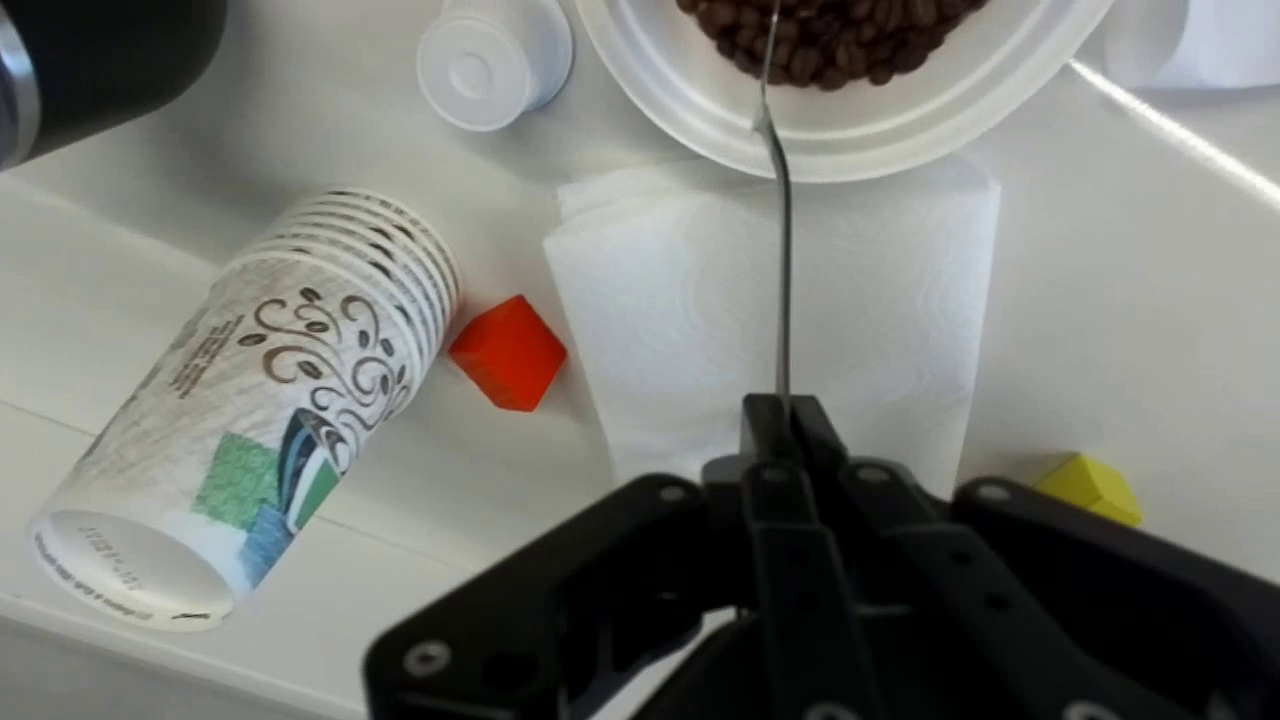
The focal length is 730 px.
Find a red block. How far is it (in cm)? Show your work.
Location: (507, 353)
Edges: (477, 316), (546, 391)
Apparent size = sqrt((546 - 477)**2 + (391 - 316)**2) = 102 px
Physical size ~ 4.9 cm
Depth = focal length * physical size / apparent size = 730 * 4.9 / 102 = 35.1 cm
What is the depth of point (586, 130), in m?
0.294
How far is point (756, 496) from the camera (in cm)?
12.1
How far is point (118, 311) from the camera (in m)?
0.387
